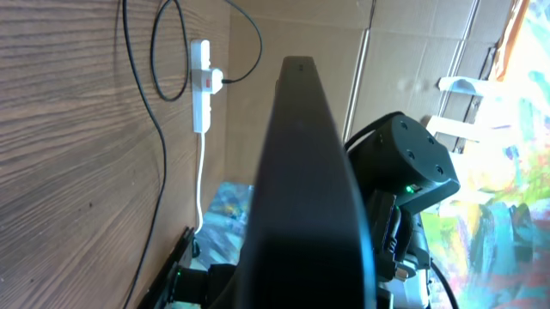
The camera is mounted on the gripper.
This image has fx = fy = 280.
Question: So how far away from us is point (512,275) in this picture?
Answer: Roughly 1.186 m.

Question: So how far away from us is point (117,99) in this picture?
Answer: Roughly 0.347 m.

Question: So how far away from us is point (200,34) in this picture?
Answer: Roughly 0.630 m.

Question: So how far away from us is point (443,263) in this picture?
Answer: Roughly 1.198 m.

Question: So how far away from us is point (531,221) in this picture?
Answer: Roughly 1.090 m.

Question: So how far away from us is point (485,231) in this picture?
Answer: Roughly 1.125 m.

